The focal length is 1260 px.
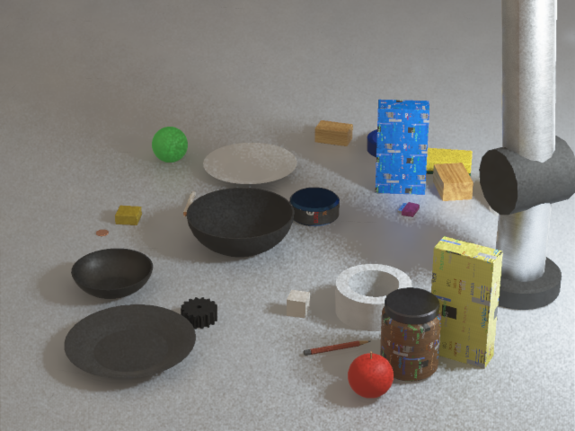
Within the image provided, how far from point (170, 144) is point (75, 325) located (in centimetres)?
56.2

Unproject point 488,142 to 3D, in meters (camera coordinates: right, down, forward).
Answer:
(0.384, -0.140, 2.414)

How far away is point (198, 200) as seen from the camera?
2.08 meters

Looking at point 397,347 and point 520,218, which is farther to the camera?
point 520,218

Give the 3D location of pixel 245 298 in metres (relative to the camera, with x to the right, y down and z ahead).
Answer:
(-0.064, 0.127, 1.929)

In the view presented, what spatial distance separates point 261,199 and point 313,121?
0.43 metres

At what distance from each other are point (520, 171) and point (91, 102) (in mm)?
1091

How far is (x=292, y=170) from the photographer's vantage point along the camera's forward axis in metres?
2.27

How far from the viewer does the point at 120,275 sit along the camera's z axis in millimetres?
1982

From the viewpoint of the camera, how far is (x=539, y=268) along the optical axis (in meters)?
1.90

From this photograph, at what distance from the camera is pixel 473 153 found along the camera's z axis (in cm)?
237.3

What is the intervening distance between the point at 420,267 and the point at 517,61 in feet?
1.31

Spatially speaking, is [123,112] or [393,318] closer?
[393,318]

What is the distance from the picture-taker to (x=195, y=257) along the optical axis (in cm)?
203.8

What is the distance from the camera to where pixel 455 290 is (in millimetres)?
1730

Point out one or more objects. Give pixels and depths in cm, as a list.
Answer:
- box (466, 299): 172.8 cm

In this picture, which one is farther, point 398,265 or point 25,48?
point 25,48

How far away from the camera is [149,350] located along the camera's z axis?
180.1cm
